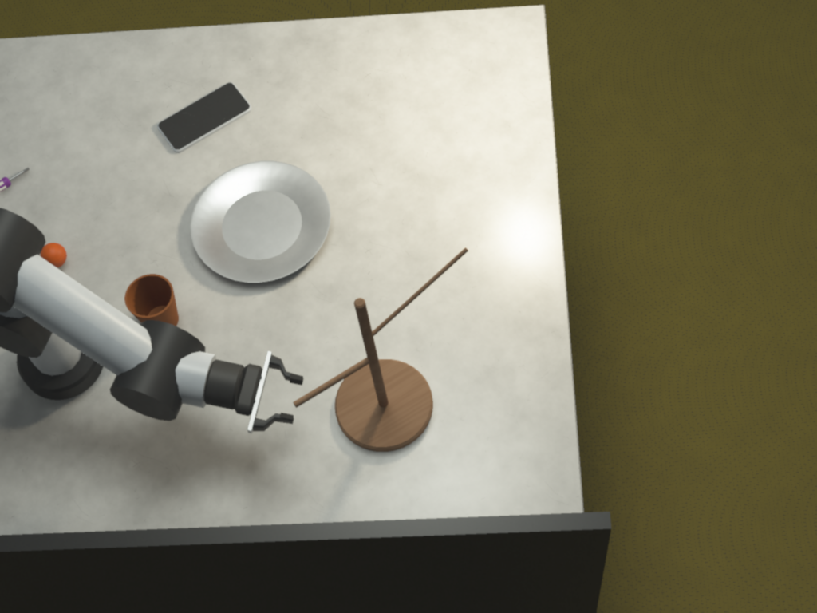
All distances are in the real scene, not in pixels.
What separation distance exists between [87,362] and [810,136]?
1.894 meters

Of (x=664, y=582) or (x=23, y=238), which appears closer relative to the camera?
(x=23, y=238)

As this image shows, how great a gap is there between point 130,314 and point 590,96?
156.7 cm

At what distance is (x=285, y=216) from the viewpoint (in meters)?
2.083

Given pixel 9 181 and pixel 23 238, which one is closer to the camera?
pixel 23 238

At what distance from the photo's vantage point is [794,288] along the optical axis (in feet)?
9.701

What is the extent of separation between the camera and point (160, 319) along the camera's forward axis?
1953mm

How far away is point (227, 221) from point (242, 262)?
0.083m

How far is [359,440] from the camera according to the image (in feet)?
6.203

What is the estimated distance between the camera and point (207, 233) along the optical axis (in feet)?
6.795

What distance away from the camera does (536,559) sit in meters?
1.604

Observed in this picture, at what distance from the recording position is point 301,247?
2.047 meters

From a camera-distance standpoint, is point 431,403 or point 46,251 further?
point 46,251

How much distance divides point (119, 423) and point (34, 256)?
33.3 centimetres

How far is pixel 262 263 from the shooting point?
80.45 inches

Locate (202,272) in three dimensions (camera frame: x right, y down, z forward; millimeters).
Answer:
(-315, -52, 2053)

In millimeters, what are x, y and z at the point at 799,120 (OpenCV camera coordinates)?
(920, -436, 3157)
